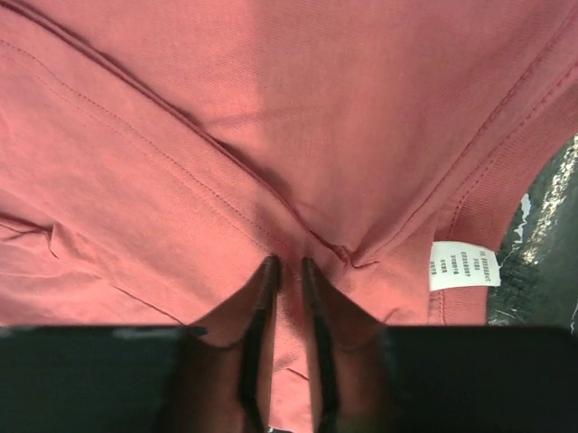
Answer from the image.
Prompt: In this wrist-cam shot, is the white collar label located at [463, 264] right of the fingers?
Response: Yes.

